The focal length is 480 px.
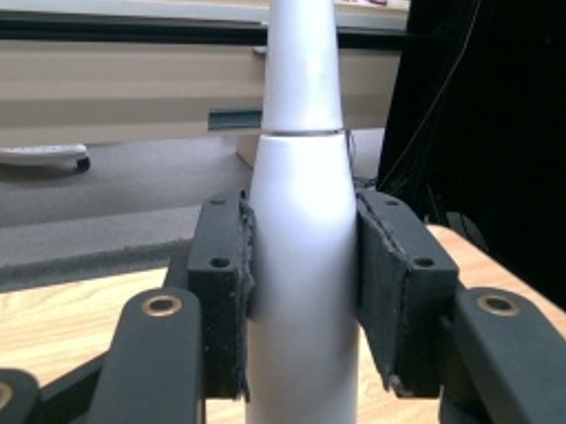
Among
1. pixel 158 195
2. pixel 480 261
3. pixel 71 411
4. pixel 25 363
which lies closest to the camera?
pixel 71 411

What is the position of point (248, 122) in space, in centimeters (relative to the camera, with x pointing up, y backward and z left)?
(27.7, -147.9, 10.8)

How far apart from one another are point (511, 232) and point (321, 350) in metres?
1.405

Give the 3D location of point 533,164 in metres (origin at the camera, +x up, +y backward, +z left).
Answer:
(0.124, -1.279, -0.645)

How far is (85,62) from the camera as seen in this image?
1173 millimetres

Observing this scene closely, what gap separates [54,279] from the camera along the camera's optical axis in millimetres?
1230

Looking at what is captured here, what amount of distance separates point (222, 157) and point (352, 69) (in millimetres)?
706

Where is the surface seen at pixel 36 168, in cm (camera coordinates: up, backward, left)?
(16.0, -171.4, 91.5)

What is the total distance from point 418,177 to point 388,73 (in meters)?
0.456

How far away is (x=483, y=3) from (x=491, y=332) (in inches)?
51.38

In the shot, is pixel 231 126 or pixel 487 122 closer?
pixel 487 122

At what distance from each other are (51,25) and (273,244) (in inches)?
36.80

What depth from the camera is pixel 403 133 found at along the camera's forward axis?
55.31 inches

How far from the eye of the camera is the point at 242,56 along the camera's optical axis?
53.41 inches

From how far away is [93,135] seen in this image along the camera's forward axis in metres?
1.281

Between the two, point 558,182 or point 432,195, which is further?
point 432,195

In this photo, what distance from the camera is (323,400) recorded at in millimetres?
101

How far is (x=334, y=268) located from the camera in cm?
9.6

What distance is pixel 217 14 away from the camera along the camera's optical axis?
1.224 m

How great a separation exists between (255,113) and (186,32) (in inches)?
20.92

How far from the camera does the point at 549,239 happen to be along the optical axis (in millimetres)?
1268

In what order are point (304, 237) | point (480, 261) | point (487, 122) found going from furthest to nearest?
point (487, 122) > point (480, 261) > point (304, 237)
